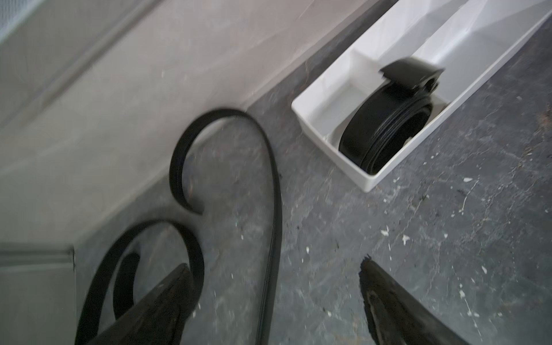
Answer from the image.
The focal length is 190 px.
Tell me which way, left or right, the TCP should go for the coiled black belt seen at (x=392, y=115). Confirmed: right.
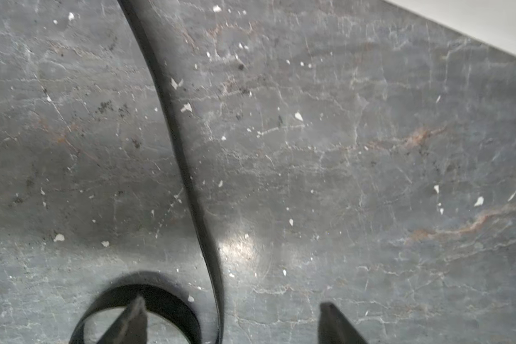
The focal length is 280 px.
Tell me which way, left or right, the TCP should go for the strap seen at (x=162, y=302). Confirmed: left.
